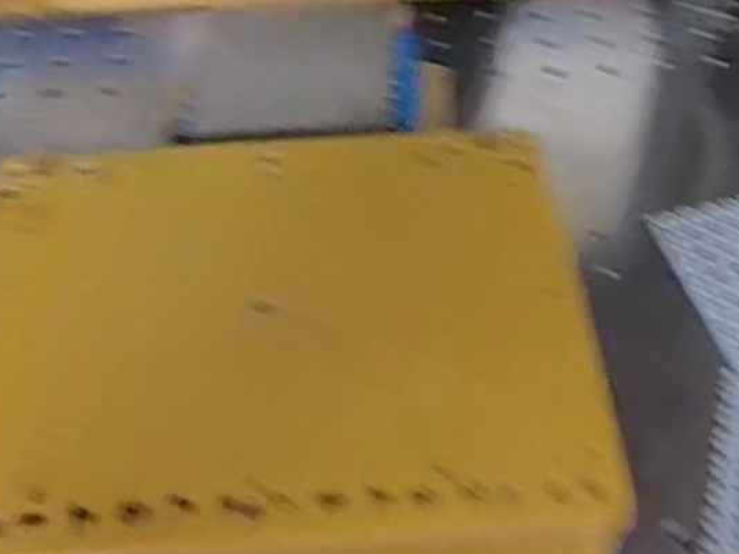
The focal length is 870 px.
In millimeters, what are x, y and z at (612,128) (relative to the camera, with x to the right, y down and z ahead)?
(186, -114, 653)

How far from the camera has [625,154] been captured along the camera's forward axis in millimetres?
655

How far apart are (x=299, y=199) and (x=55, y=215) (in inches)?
3.21

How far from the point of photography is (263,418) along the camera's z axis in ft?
0.817

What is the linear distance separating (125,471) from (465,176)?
14.7cm

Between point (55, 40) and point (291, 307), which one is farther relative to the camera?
point (55, 40)

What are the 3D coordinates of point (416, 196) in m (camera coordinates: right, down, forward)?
(0.016, -0.028, 0.304)

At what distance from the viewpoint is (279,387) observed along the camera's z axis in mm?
256

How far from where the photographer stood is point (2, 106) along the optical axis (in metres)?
0.477

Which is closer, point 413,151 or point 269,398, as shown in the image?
point 269,398

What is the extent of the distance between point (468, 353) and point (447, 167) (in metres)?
0.074

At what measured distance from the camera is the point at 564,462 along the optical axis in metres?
0.242

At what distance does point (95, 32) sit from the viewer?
495mm

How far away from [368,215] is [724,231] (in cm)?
18.6

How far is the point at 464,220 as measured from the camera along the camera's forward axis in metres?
0.297

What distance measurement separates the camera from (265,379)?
25.8 centimetres

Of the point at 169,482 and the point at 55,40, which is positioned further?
the point at 55,40

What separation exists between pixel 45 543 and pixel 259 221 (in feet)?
0.387

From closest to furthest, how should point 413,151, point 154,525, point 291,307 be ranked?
point 154,525, point 291,307, point 413,151

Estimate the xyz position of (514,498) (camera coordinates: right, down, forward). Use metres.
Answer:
(0.038, 0.057, 0.233)

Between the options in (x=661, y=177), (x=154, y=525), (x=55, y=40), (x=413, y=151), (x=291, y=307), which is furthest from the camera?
(x=661, y=177)

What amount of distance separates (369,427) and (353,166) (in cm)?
10.5

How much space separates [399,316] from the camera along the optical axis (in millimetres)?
277
